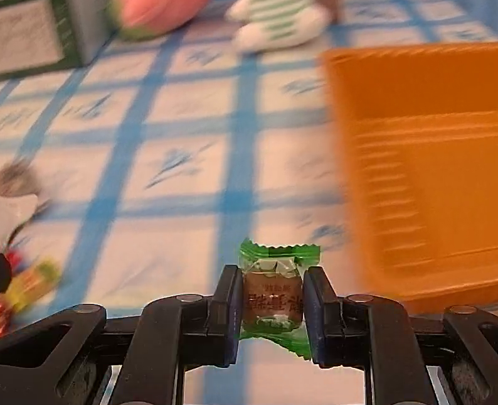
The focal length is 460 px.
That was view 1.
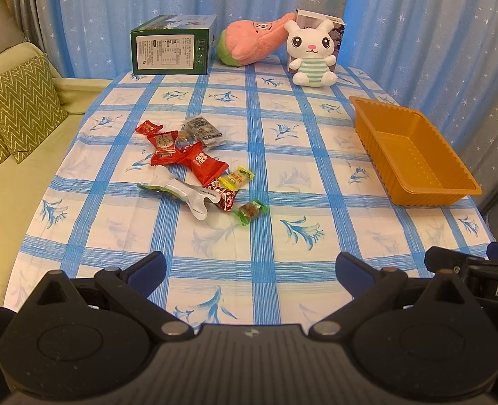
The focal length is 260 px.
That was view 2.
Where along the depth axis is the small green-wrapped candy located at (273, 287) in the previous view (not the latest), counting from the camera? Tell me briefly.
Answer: 5.5 inches or so.
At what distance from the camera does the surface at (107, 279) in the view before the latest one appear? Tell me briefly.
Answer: Estimated at 13.0 inches.
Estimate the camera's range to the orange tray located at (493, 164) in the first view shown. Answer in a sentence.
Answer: Its depth is about 14.3 inches.
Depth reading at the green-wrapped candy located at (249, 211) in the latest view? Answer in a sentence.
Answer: I'd say 13.1 inches.
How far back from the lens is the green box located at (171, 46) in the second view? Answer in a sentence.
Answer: It's 21.4 inches away.
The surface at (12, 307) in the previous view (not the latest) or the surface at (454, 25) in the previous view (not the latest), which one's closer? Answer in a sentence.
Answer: It looks like the surface at (12, 307) in the previous view (not the latest) is nearer.
